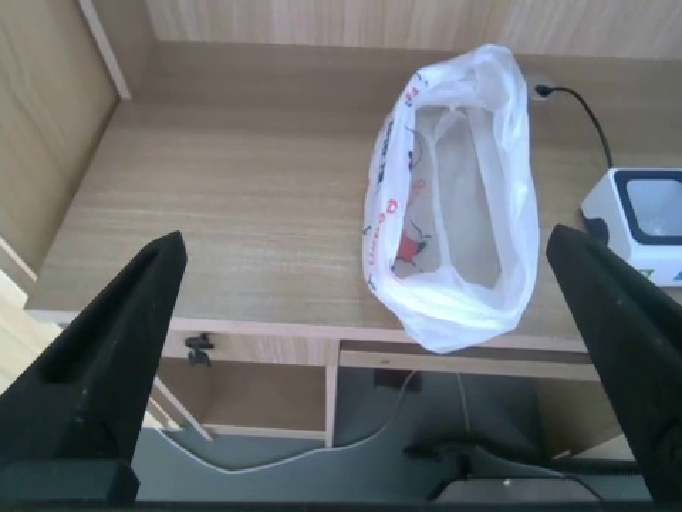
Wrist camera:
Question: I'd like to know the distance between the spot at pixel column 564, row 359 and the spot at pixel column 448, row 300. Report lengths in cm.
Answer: 23.4cm

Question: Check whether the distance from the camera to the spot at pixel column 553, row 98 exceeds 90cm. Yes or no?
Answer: no

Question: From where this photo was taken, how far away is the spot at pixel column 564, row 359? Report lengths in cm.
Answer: 53.9cm

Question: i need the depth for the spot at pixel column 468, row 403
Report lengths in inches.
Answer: 45.1in

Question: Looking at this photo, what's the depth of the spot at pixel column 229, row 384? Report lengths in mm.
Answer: 1013mm

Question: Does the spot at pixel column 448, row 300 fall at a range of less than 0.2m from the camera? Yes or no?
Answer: no

